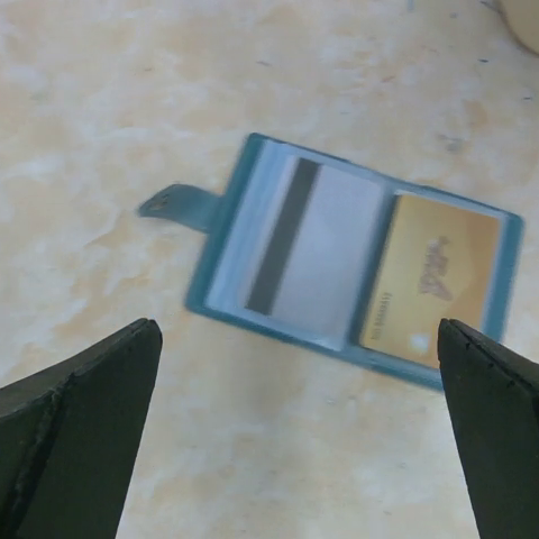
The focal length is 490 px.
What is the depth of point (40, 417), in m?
0.082
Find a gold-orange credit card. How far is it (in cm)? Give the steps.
Location: (438, 258)
Endpoints: (413, 360), (454, 206)
Size in the image = sqrt((454 - 413)^2 + (360 - 206)^2) = 159 px
Real size: about 8.5 cm
Depth = focal length * real size / size in the image = 490 * 8.5 / 159 = 26.2 cm
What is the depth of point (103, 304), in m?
0.242
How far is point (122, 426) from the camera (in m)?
0.119
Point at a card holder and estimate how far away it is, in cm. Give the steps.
Location: (353, 255)
Endpoints: (150, 199), (506, 311)
Size in the image = sqrt((506 - 150)^2 + (311 - 199)^2) = 373 px
Real size: about 19.4 cm
Depth = focal length * real size / size in the image = 490 * 19.4 / 373 = 25.5 cm
